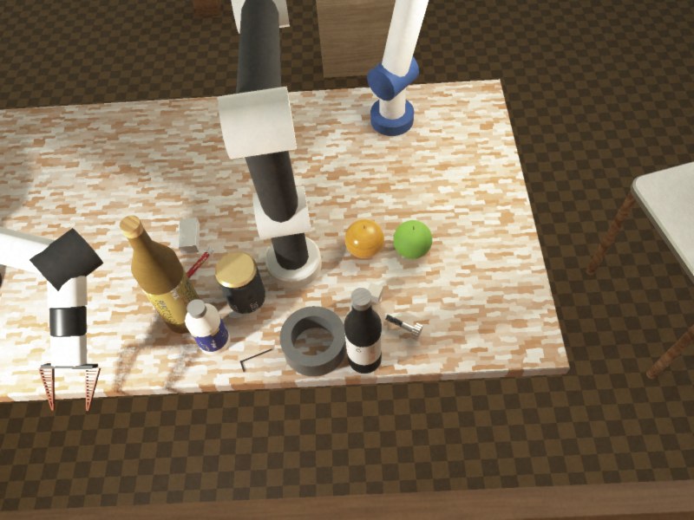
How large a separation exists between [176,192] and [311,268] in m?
0.38

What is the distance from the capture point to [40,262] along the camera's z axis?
0.92 m

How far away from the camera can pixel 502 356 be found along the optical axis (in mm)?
1080

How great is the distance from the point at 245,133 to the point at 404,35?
0.52 m

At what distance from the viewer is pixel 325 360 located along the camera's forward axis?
3.416 ft

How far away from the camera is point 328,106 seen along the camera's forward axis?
1.43m

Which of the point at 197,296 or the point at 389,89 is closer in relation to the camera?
the point at 197,296

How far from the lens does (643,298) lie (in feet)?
6.47

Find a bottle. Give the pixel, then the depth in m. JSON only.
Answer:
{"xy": [363, 334], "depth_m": 0.949}

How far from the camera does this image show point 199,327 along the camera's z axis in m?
1.02

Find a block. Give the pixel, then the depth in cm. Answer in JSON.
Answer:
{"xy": [189, 236], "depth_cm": 122.0}

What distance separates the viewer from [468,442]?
1757mm

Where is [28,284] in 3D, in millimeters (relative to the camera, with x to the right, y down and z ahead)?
(-631, 49, 1207)

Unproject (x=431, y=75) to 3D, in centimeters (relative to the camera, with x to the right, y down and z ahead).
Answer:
(35.6, -77.6, 256.7)

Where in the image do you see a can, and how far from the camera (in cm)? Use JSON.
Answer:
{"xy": [240, 282], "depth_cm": 105.9}

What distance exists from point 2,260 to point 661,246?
196.0cm

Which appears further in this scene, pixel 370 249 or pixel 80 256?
pixel 370 249

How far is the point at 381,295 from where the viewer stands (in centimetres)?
115.0

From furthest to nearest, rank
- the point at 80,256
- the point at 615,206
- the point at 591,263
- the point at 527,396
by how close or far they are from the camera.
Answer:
the point at 615,206
the point at 591,263
the point at 527,396
the point at 80,256

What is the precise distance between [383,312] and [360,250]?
0.406 ft
